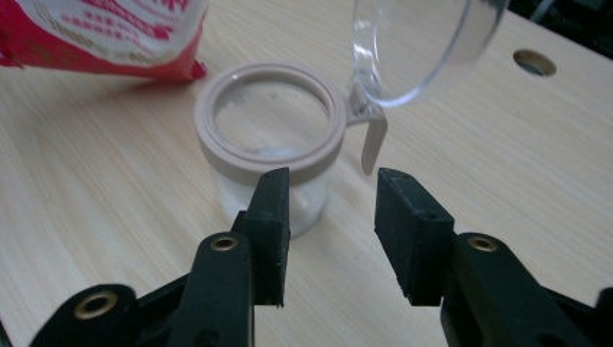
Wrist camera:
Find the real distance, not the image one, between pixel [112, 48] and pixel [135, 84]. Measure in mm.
74 mm
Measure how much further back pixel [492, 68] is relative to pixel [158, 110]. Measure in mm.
75 mm
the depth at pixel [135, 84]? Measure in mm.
291 mm
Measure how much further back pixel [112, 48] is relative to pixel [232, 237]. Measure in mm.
148 mm
